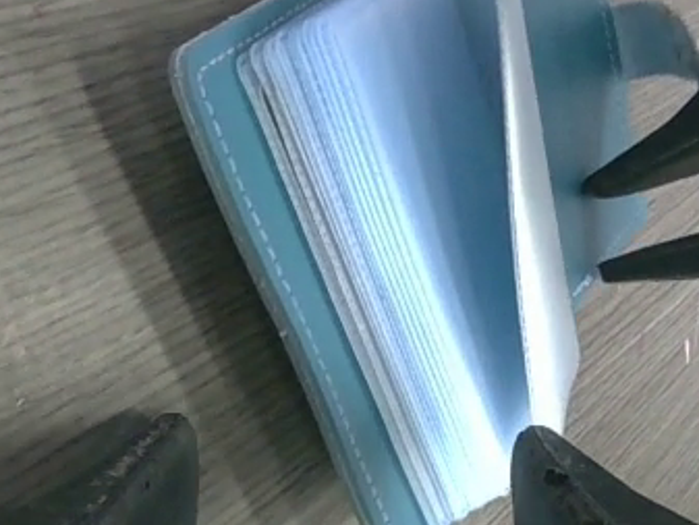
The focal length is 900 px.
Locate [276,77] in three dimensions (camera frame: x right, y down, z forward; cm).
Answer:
(-1.1, -2.8, 14.3)

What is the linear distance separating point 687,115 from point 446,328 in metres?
0.084

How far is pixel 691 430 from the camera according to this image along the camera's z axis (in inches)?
11.95

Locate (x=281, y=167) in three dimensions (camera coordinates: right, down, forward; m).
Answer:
(-0.011, -0.015, 0.147)

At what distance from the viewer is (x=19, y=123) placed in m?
0.133

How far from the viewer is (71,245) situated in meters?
0.138

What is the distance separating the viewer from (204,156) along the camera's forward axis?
140 mm

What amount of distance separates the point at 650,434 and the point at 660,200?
0.246 feet

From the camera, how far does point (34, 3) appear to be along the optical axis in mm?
135

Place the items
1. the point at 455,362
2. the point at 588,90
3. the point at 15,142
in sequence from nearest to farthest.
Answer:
the point at 15,142 → the point at 455,362 → the point at 588,90

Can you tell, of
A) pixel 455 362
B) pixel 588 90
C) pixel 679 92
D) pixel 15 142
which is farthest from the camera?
pixel 679 92

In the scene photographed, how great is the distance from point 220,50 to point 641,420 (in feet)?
0.636

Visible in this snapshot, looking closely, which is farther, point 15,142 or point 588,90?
point 588,90

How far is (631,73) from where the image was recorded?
0.255 metres

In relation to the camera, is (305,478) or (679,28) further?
(679,28)

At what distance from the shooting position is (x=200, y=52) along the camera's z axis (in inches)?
5.38

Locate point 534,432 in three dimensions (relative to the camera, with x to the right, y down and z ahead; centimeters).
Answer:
(2.8, 2.6, 13.5)

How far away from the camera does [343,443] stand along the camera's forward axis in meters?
0.156

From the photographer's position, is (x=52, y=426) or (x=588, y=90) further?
(x=588, y=90)

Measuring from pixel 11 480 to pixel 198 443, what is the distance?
32 mm

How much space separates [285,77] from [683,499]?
0.227 m

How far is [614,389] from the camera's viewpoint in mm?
263
